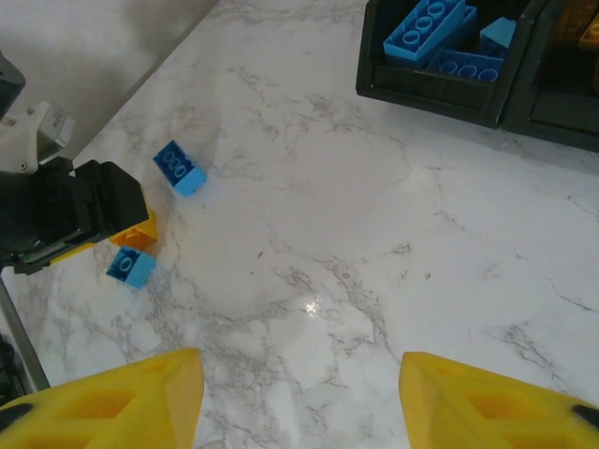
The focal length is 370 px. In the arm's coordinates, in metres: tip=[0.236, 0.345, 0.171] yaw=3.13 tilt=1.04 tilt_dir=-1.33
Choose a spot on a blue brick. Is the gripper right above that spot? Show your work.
Blue brick: pixel (496, 36)
Going straight down, the gripper lands at: (405, 418)
Offset right in the picture ≈ 0.110 m
Offset up in the picture ≈ 0.245 m
Picture right, in the arm's axes = (cos(yaw), sin(yaw)) = (cos(3.13), sin(3.13)) = (-1.000, 0.012)
Picture up, in the arm's axes = (-sin(yaw), cos(yaw)) = (-0.012, -1.000)
Move = offset right * picture right + offset up * picture up = 0.110 * (-1.000, 0.012) + 0.245 * (-0.012, -1.000) = (-0.113, -0.244) m
Target = tip + move = (0.236, 0.345) + (-0.113, -0.244) = (0.123, 0.101) m
Length of the move = sqrt((-0.113)^2 + (-0.244)^2) = 0.269 m
Lined up (within 0.02 m)? 0.269 >= 0.02, so no
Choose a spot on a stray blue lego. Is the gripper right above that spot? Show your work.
Stray blue lego: pixel (173, 163)
Going straight down, the gripper lands at: (405, 418)
Offset right in the picture ≈ -0.196 m
Offset up in the picture ≈ 0.237 m
Picture right, in the arm's axes = (cos(yaw), sin(yaw)) = (cos(3.13), sin(3.13)) = (-1.000, 0.012)
Picture up, in the arm's axes = (-sin(yaw), cos(yaw)) = (-0.012, -1.000)
Move = offset right * picture right + offset up * picture up = -0.196 * (-1.000, 0.012) + 0.237 * (-0.012, -1.000) = (0.193, -0.239) m
Target = tip + move = (0.236, 0.345) + (0.193, -0.239) = (0.429, 0.106) m
Length of the move = sqrt(0.193^2 + (-0.239)^2) = 0.307 m
Lined up (within 0.02 m)? 0.307 >= 0.02, so no
